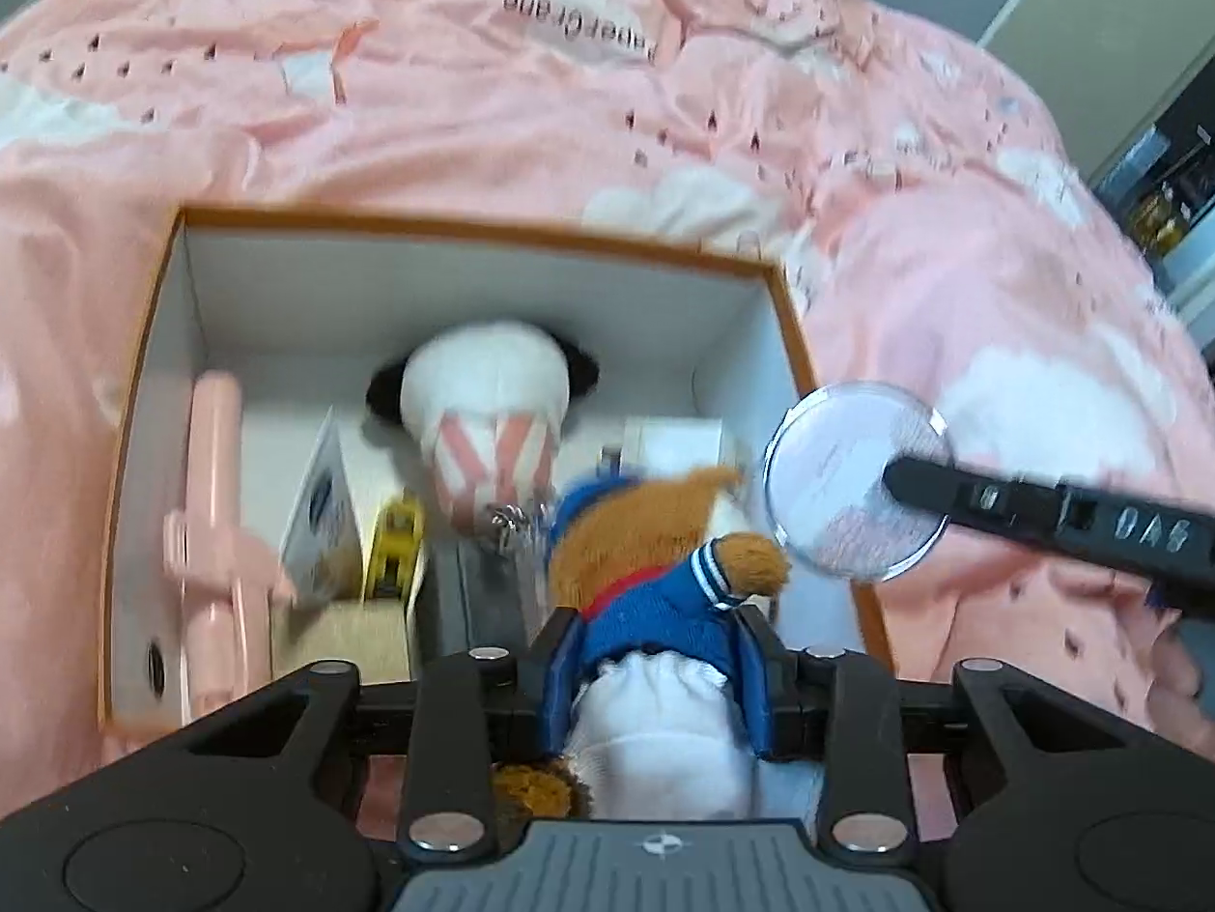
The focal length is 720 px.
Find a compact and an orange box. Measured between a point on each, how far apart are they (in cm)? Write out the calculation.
Compact: at (856, 482), depth ≈ 24.9 cm
Orange box: at (138, 424), depth ≈ 22.1 cm
Offset in the image plane ≈ 26.7 cm
Depth offset = 24.9 − 22.1 = 2.8 cm
Distance = √(offset in the image plane² + depth offset²) = √(26.7² + 2.8²) = 26.8 cm
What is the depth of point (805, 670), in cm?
10.5
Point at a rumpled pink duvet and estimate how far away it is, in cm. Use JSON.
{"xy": [484, 86], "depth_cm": 52.6}
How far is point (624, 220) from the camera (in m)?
0.467
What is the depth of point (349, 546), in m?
0.277
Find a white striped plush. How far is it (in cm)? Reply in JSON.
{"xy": [489, 424], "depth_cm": 31.3}
